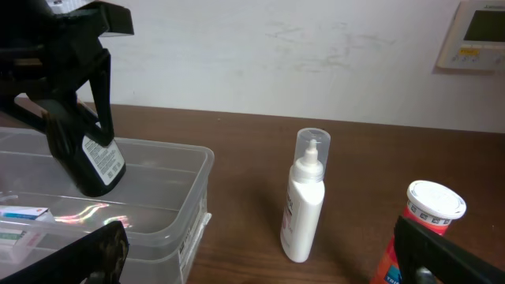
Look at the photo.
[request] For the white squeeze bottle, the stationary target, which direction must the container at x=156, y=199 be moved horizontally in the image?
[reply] right
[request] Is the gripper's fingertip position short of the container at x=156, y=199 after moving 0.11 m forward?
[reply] yes
